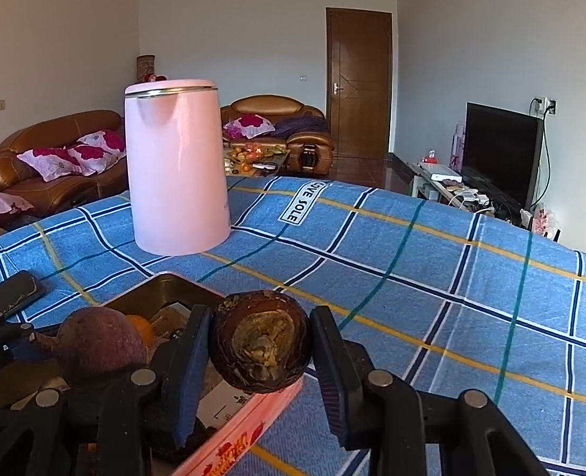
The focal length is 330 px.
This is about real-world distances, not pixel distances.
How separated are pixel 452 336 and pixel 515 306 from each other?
0.302ft

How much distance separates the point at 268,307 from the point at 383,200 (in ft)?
1.137

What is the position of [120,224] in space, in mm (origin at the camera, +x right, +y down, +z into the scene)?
(-257, -20, 443)

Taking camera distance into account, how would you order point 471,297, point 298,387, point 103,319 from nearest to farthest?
point 103,319
point 298,387
point 471,297

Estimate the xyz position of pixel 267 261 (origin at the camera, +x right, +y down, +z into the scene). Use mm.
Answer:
(-30, 28, 387)

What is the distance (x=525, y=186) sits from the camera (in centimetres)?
125.2

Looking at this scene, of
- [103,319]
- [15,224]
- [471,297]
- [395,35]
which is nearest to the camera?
[103,319]

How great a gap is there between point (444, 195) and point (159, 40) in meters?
4.066

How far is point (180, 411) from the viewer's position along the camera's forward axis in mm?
67

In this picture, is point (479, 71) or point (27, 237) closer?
point (27, 237)

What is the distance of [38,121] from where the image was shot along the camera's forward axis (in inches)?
87.88

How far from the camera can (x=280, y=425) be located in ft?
0.640

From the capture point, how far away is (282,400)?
0.196 m

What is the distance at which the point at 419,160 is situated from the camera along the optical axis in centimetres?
325.1

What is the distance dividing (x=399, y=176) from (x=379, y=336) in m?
3.661

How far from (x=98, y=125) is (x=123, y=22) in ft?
5.755

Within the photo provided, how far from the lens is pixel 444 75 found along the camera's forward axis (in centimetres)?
243.7

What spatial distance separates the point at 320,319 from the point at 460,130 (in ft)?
7.919

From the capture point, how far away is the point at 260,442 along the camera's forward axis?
0.182m

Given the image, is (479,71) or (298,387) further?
(479,71)

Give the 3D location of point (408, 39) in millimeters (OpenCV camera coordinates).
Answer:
(1453, -2352, 3255)

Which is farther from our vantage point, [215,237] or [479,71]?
[479,71]

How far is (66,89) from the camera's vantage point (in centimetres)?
251.6
